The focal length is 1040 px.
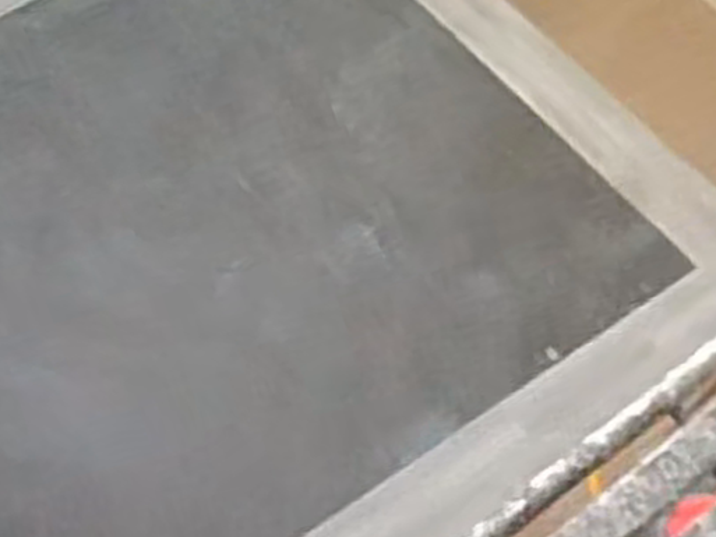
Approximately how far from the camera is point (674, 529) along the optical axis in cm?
151.1

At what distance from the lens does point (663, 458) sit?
1.563 meters

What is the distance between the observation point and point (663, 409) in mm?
1630

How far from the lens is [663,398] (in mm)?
1653

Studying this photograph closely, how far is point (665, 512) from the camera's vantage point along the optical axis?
4.976 ft

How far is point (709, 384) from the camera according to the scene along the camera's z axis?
1663 millimetres

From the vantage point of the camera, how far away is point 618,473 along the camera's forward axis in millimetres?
1541
